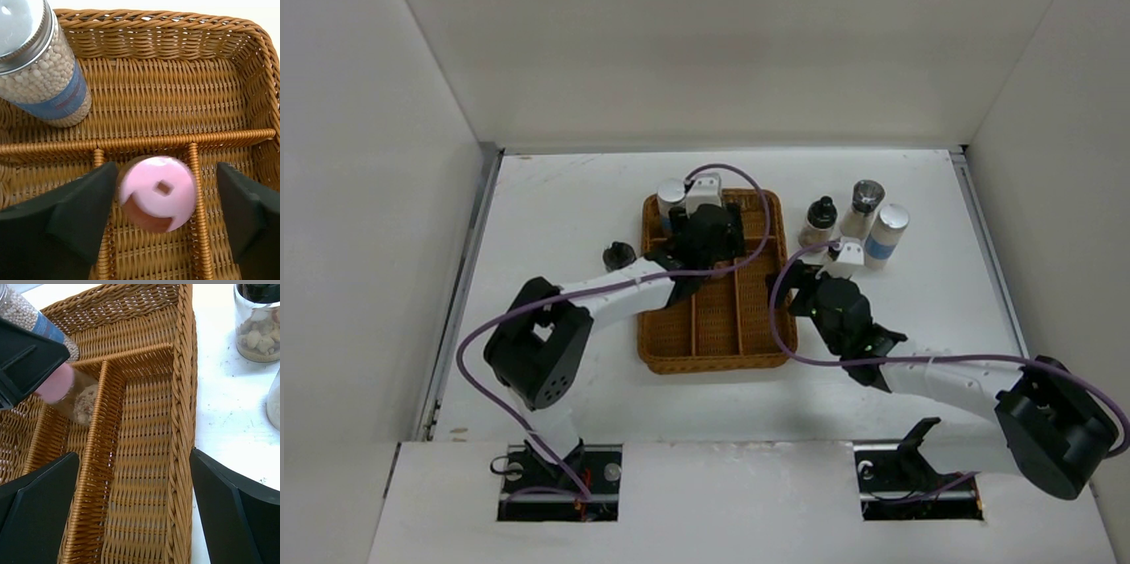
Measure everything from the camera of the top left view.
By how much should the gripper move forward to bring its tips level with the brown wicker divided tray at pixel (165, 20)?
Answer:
156 millimeters
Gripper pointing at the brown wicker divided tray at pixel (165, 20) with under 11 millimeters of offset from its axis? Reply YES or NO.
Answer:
NO
